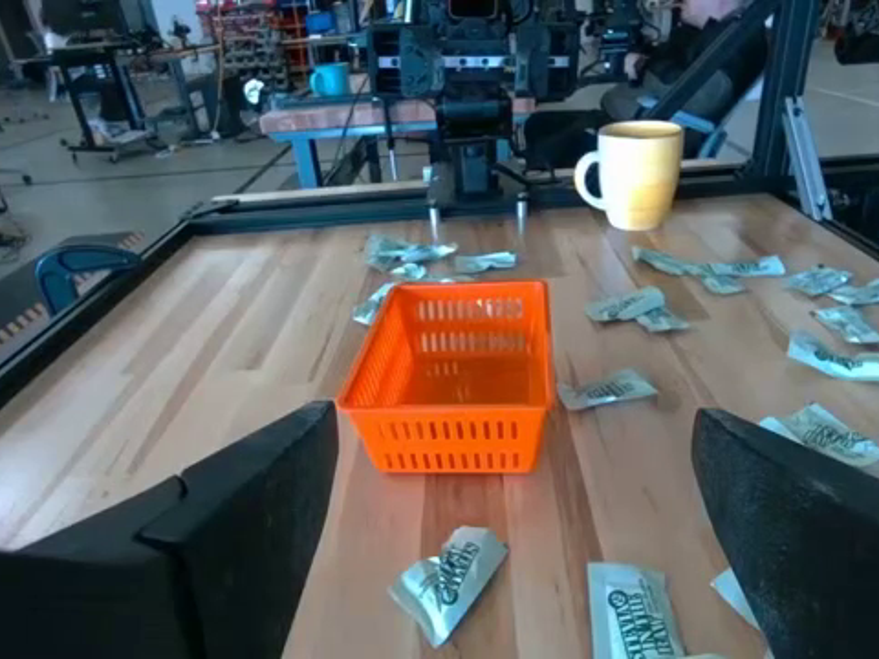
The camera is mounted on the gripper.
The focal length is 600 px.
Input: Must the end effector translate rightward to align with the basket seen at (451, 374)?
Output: no
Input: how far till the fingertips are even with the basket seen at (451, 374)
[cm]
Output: around 30.1 cm
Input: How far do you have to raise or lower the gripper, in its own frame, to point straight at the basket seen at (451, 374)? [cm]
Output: down 12.0 cm
